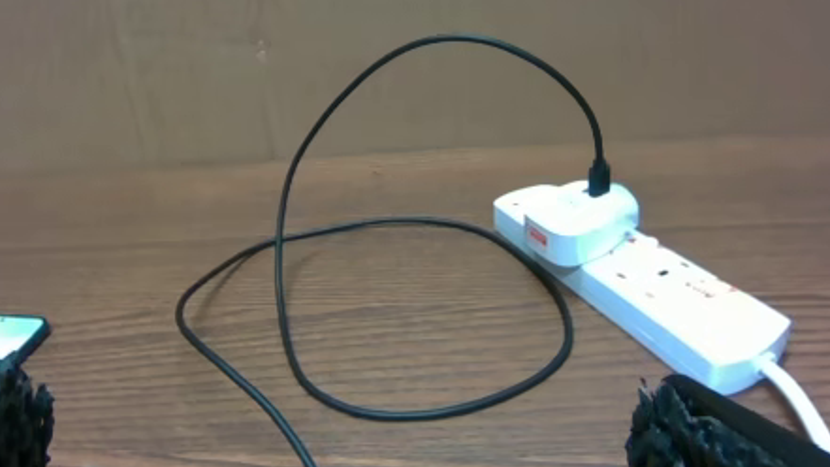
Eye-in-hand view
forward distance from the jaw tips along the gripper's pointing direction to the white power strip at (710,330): 18.7cm
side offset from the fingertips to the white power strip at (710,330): Right 18.5cm
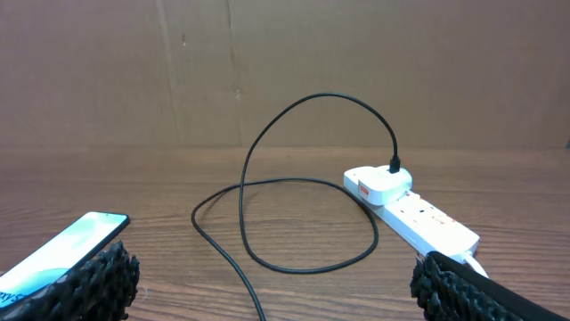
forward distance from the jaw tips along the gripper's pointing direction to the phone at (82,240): 22.4cm
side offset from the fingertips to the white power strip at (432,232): Right 17.3cm
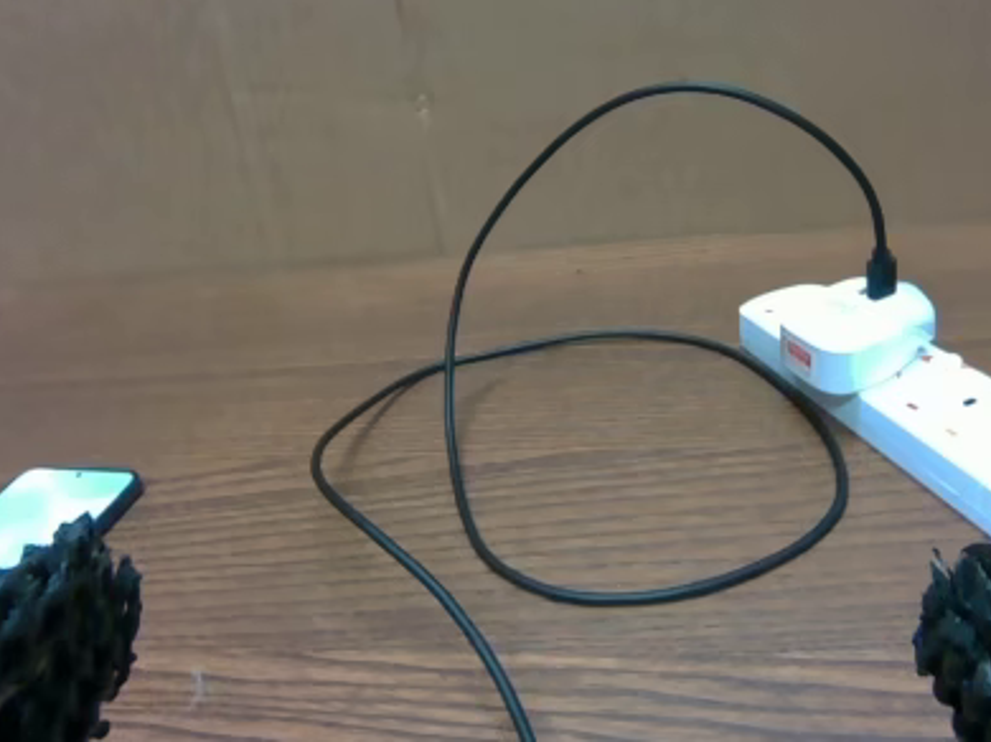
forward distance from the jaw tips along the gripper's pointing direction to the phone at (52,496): 25.8cm
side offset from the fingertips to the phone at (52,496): Left 25.3cm
